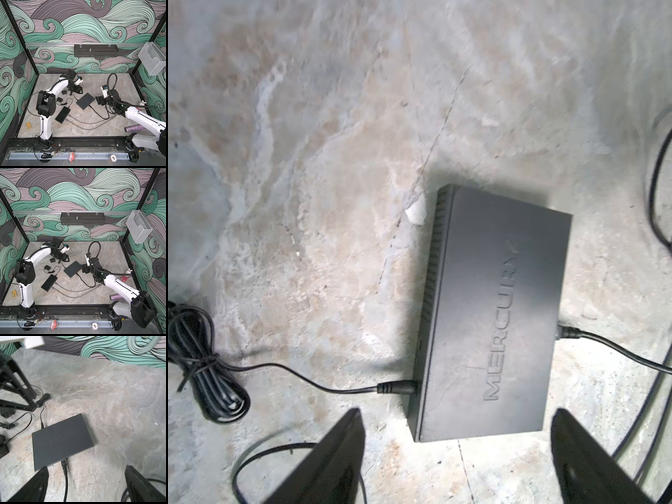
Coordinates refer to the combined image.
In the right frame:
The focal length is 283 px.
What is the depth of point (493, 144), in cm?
21.7
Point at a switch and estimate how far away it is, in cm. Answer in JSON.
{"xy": [491, 313], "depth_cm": 19.7}
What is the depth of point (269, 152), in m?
0.166
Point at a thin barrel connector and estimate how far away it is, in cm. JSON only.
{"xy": [395, 388], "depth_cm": 18.7}
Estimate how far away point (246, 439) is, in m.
0.170
